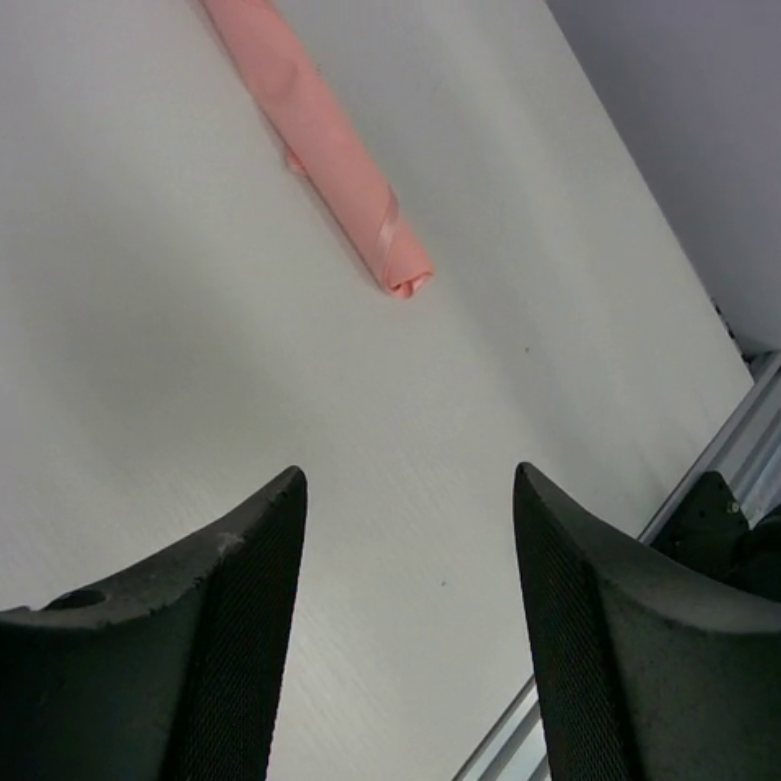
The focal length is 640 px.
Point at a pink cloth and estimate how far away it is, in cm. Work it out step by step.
Position in the image: (283, 82)
Opposite edges: (288, 160), (349, 122)
Apparent size = sqrt((349 - 288)^2 + (160 - 122)^2) = 72 px
True size: about 4.5 cm
Depth = focal length * true size / apparent size = 640 * 4.5 / 72 = 40.0 cm
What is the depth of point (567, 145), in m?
0.564
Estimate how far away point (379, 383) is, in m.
0.409
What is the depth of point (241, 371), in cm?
36.2
